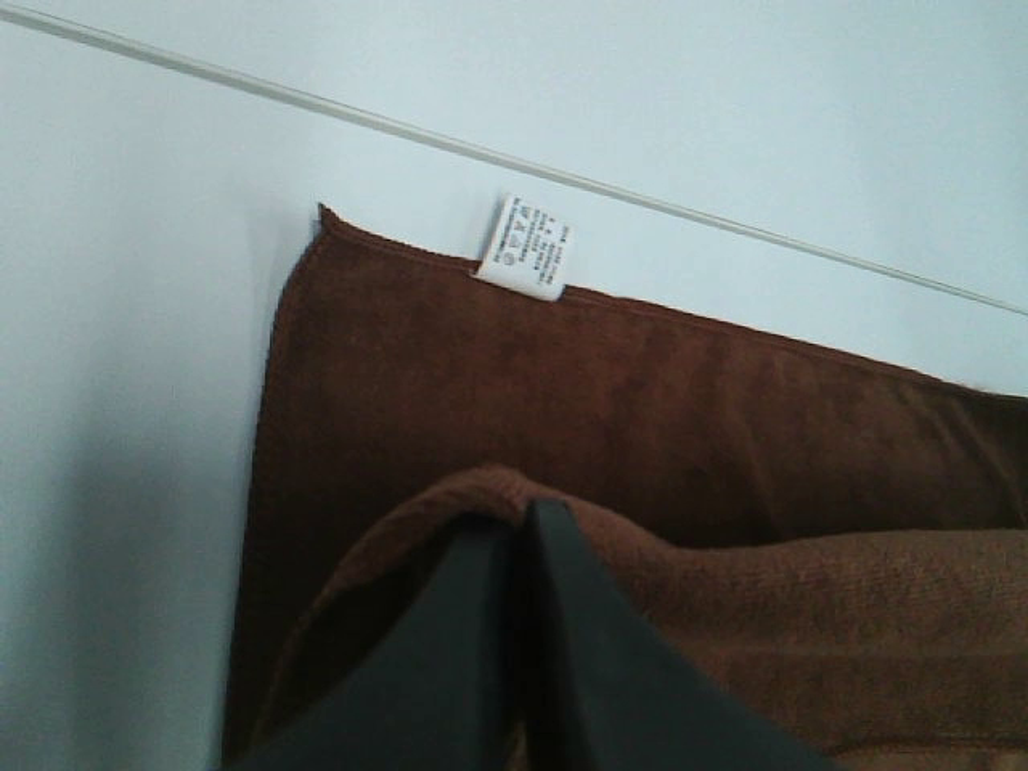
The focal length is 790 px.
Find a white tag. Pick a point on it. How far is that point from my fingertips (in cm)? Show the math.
Where the fingertips would meet: pixel (510, 558), depth: about 12.1 cm
White tag: pixel (524, 248), depth: about 22.6 cm
Ahead = object depth - fingertip depth = 22.6 - 12.1 = 10.5 cm
Right of the fingertips: about 0.4 cm
Down from the fingertips: about -6.1 cm
Straight-line distance = sqrt(ahead^2 + right^2 + down^2) = sqrt(10.5^2 + 0.4^2 + (-6.1)^2) = 12.1 cm
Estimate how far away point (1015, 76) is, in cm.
45.7
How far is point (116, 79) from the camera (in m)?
0.186
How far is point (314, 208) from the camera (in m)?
0.204
